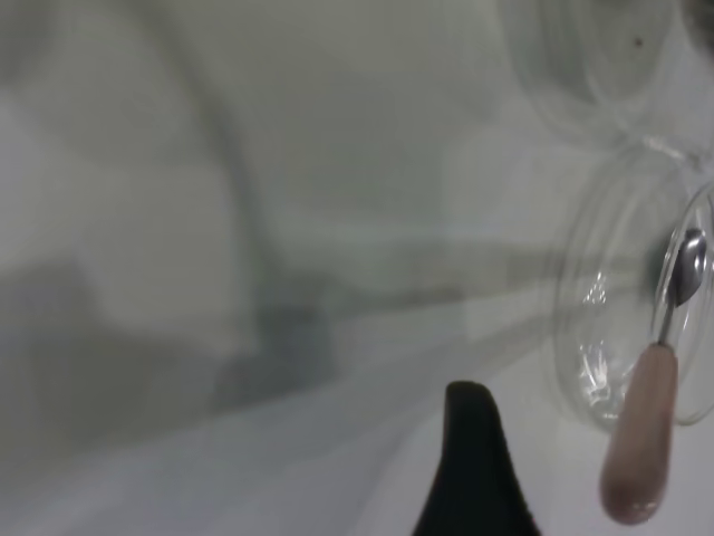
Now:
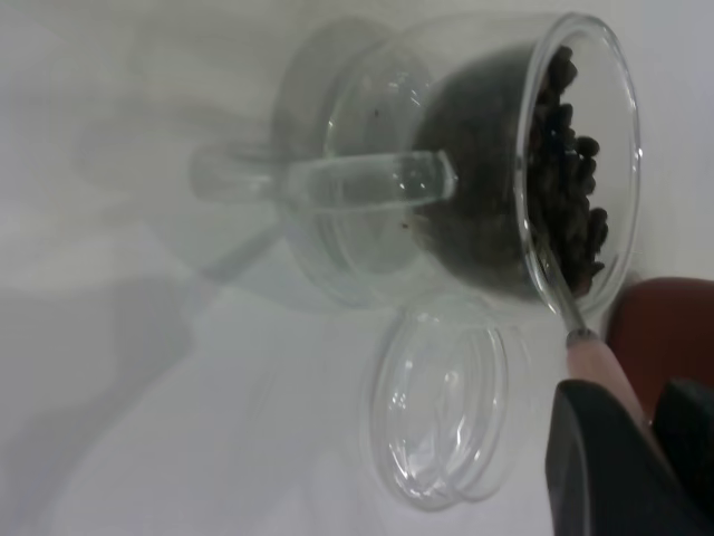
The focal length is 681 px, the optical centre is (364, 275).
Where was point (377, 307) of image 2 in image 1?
[583, 151]
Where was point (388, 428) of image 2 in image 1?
[580, 313]
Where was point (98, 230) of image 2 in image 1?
out of view
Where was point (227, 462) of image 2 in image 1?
[402, 330]
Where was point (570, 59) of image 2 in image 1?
out of view
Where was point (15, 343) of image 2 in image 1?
[145, 114]
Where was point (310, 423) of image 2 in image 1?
[497, 294]
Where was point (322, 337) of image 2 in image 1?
[519, 181]
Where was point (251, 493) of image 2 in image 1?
[427, 373]
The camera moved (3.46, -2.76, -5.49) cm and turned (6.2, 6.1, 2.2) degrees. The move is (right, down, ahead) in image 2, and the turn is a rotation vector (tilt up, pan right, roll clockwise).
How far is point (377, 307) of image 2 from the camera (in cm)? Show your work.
In image 1: (583, 151)
Lens distortion: small
Corrected for the turn = (583, 151) rotated by (-6.2, -6.1, -2.2) degrees = (500, 222)
Disparity in x = 500 - 377 = 123 px
Pixels from centre = 500 - 364 = 136 px
Depth = (focal length · move right - pixels from centre · move ahead) / disparity = (681 · 3.46 - 136 · (-5.49)) / 123 = (2356.26 - (-746.64)) / 123 = 3102.9 / 123 = 25.2 cm
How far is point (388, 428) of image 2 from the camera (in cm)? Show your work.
In image 1: (580, 313)
Lens distortion: small
Corrected for the turn = (580, 313) rotated by (-6.2, -6.1, -2.2) degrees = (507, 379)
Disparity in x = 507 - 388 = 119 px
Pixels from centre = 507 - 364 = 143 px
Depth = (focal length · move right - pixels from centre · move ahead) / disparity = (681 · 3.46 - 143 · (-5.49)) / 119 = (2356.26 - (-785.07)) / 119 = 3141.33 / 119 = 26.4 cm
